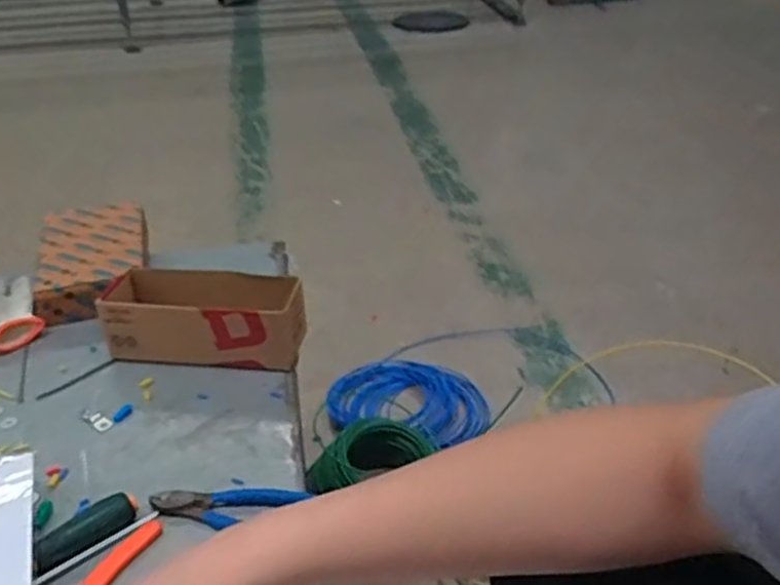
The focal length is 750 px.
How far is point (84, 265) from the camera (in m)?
1.00
